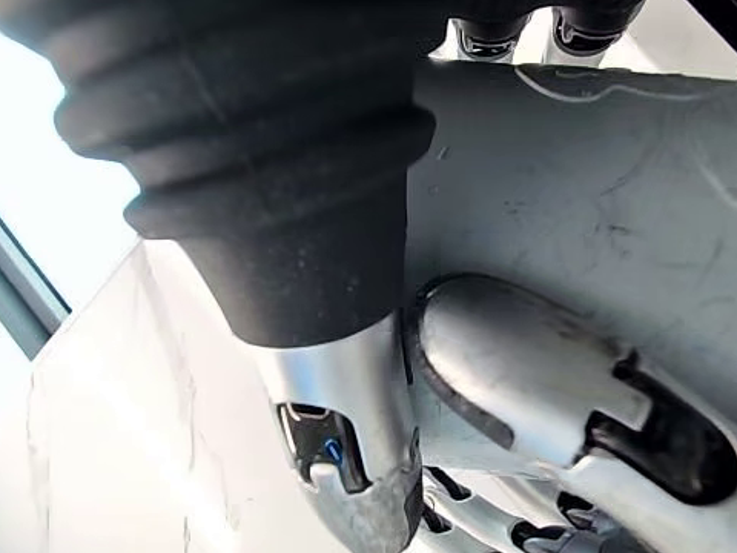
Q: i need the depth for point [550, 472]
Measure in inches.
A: Approximately 2.5in.
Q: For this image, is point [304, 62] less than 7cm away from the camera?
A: Yes.
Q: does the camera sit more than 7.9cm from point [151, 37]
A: No.
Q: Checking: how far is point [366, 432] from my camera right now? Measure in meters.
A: Approximately 0.071m.
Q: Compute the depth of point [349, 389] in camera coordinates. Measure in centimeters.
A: Approximately 6.8cm.
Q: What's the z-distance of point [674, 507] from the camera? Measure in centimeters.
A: Approximately 5.7cm.
